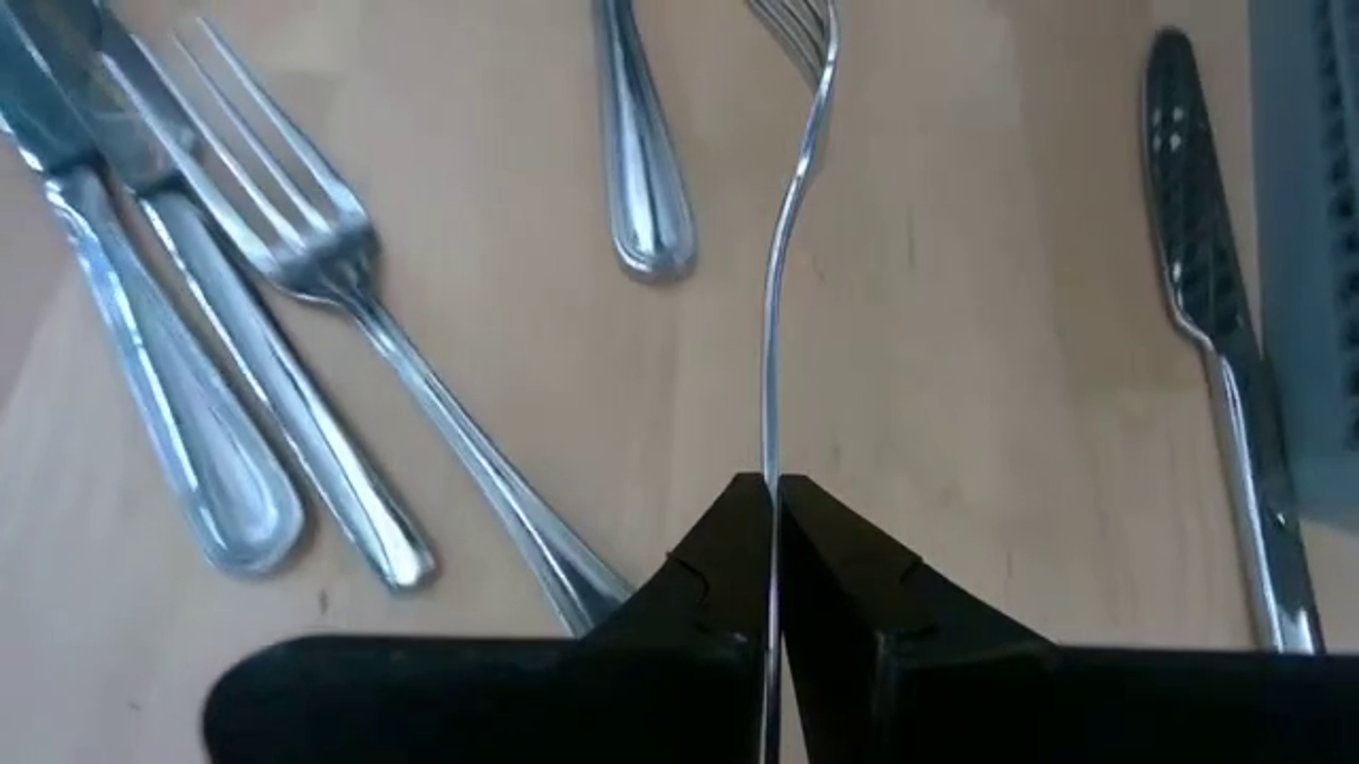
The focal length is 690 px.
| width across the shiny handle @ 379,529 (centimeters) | 1.0 |
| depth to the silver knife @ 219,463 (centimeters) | 13.7 |
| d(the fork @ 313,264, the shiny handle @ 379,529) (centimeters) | 6.4 |
